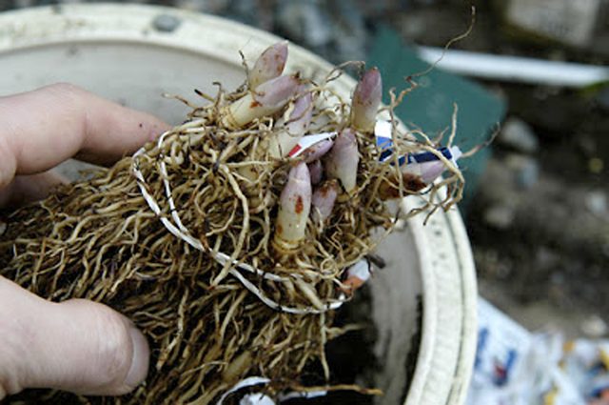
**Question:** The length of the white sprout tip at (261, 101) is what?
**Answer:** 0.029 m

**Question:** From the image, estimate how long the purple-tipped bud at (294, 206) really is.
**Answer:** 0.026 m

**Question:** Could you tell me the width of the white sprout tip at (261, 101)?
**Answer:** 0.009 m

**Question:** For my lab report, what is the width of the purple-tipped bud at (294, 206)?
**Answer:** 0.010 m

